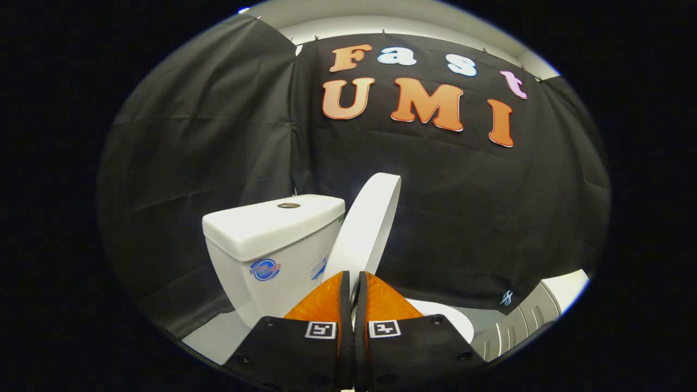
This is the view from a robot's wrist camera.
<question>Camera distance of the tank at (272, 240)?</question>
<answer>27.3 centimetres.</answer>
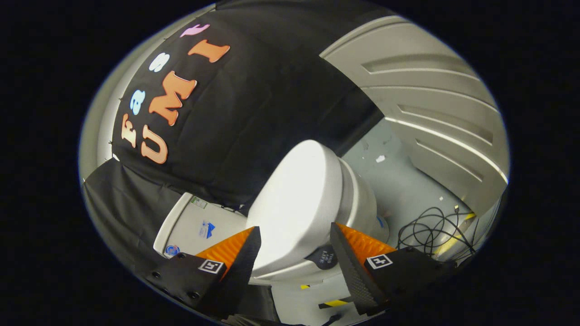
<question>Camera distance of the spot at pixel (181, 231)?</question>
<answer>39.4 centimetres.</answer>
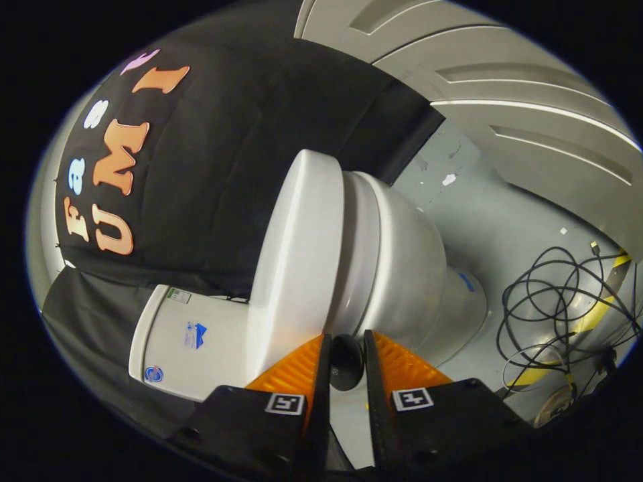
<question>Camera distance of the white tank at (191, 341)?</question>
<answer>45.7 centimetres.</answer>
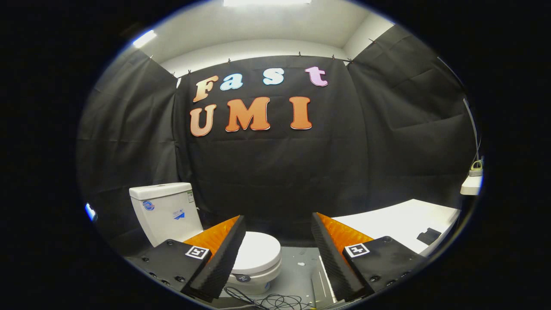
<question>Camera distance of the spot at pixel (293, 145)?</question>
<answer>126.2 centimetres.</answer>
